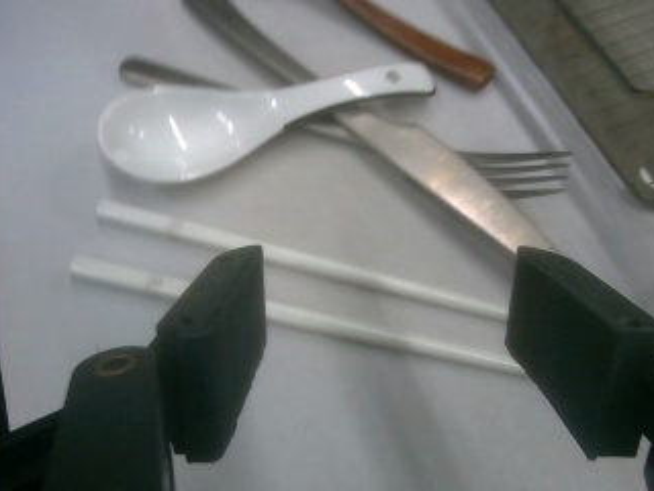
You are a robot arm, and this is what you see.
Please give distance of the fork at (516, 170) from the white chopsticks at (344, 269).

Around 8.3 cm, point to point.

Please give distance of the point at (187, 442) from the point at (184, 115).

Around 14.9 cm, point to point.

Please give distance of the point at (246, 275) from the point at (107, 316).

Around 11.1 cm, point to point.

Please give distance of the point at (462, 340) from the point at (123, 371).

Around 12.6 cm, point to point.

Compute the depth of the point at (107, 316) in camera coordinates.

It's about 16.3 cm away.

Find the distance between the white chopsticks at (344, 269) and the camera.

17.0 cm or so.

